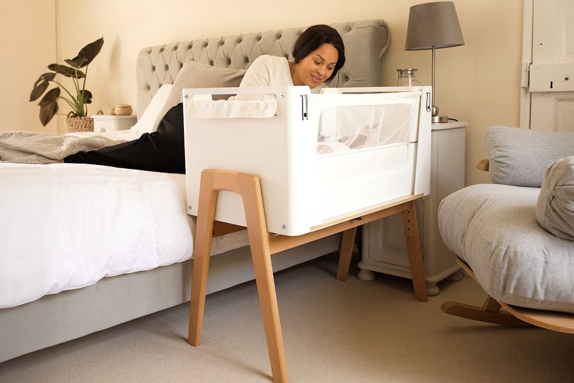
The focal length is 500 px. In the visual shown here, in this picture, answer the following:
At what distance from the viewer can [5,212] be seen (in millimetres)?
1137

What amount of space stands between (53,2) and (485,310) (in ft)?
13.7

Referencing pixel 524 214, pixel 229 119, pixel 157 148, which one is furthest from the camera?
pixel 157 148

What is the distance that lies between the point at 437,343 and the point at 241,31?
1.99 meters

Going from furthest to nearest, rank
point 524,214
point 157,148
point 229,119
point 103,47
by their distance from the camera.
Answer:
point 103,47 > point 157,148 > point 229,119 > point 524,214

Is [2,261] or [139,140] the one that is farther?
[139,140]

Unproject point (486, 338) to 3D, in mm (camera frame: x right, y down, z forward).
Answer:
(580, 426, 1442)

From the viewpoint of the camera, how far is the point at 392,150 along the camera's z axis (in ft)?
4.86

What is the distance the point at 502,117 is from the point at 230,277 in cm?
122

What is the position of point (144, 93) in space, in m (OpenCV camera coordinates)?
(-0.91, -0.63, 3.20)

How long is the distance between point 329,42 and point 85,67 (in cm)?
271

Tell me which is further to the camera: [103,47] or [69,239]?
[103,47]

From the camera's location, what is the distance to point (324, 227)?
1.26m

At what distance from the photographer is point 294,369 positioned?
1.31 meters

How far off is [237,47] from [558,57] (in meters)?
1.49

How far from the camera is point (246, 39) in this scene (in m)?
2.55

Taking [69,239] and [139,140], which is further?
[139,140]

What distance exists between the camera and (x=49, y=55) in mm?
4168

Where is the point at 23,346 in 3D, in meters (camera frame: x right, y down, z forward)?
(-0.63, 0.37, 1.18)

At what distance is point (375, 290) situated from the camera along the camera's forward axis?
1884mm

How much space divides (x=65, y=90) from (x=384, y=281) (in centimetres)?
281

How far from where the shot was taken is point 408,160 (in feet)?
5.18

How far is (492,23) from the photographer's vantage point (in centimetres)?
192
